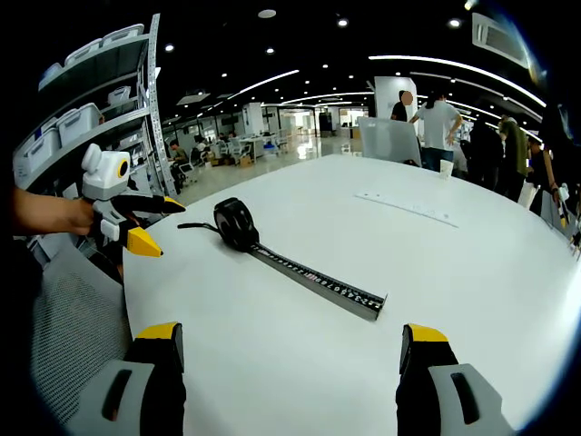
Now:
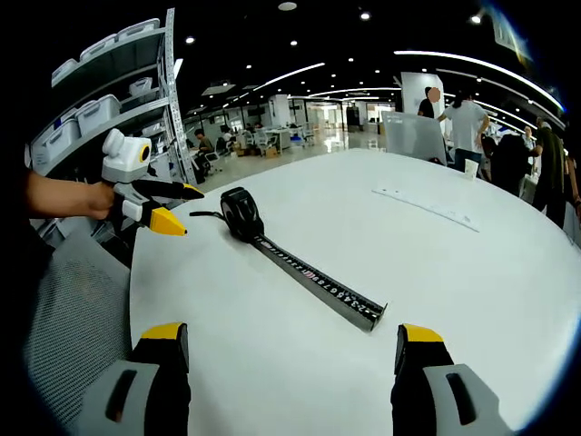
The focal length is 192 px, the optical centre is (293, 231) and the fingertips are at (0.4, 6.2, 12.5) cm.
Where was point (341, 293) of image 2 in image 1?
[344, 291]
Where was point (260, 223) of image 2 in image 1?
[256, 232]
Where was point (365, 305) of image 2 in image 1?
[367, 298]
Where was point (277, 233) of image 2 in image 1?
[270, 241]
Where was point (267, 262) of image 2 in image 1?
[266, 268]
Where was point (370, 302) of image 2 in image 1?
[372, 295]
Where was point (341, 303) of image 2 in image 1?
[345, 299]
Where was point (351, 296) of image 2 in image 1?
[354, 292]
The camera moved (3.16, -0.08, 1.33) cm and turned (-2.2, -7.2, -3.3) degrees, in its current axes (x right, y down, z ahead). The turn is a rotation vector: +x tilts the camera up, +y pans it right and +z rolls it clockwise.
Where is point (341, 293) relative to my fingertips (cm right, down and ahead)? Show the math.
Match in image 1: (344, 291)
Lens distortion: small
Without the rotation = (344, 291) rotated by (2.2, 7.2, 3.3) degrees = (367, 289)
Parallax in x = 367 - 341 = 26 px
Pixels from centre = 367 - 293 = 74 px
Depth = (focal length * move right - pixels from centre * move ahead) / parallax = (192 * 3.16 - 74 * 1.33) / 26 = (606.72 - 98.42) / 26 = 508.3 / 26 = 19.6 cm
Right of the camera: about 5.3 cm
Down from the camera: about 6.7 cm
Offset = (right, down, depth) - fingertips = (5.3, 6.7, 19.6) - (0.4, 6.2, 12.5) = (4.9, 0.5, 7.1) cm
Would the fingertips close on that exact spot? no
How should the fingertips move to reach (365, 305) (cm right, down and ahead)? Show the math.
Match in image 1: (367, 298)
Lens distortion: small
Without the rotation = (367, 298) rotated by (2.2, 7.2, 3.3) degrees = (391, 298)
Parallax in x = 391 - 365 = 26 px
Pixels from centre = 391 - 293 = 98 px
Depth = (focal length * move right - pixels from centre * move ahead) / parallax = (192 * 3.16 - 98 * 1.33) / 26 = (606.72 - 130.34) / 26 = 476.38 / 26 = 18.3 cm
Right of the camera: about 7.6 cm
Down from the camera: about 7.8 cm
Offset = (right, down, depth) - fingertips = (7.6, 7.8, 18.3) - (0.4, 6.2, 12.5) = (7.2, 1.6, 5.8) cm
Would the fingertips close on that exact spot? no
